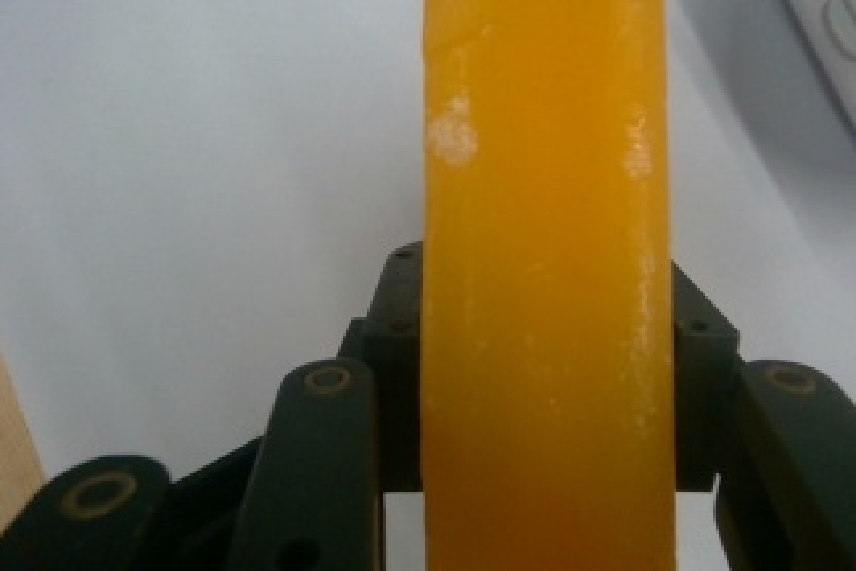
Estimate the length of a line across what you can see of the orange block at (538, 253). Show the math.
Real span ~ 3.1 cm
Edge pixels: (424, 253), (669, 253)
Span in the image = 669 - 424 = 245 px
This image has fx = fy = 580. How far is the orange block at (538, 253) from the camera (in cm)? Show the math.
Distance = focal length * real span / span in the image = 580 * 3.1 / 245 = 7.3 cm
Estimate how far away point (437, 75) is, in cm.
7.2
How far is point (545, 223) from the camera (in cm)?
6.9
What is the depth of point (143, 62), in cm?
18.5
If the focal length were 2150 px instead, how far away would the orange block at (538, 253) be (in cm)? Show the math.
Distance = focal length * real span / span in the image = 2150 * 3.1 / 245 = 27.2 cm
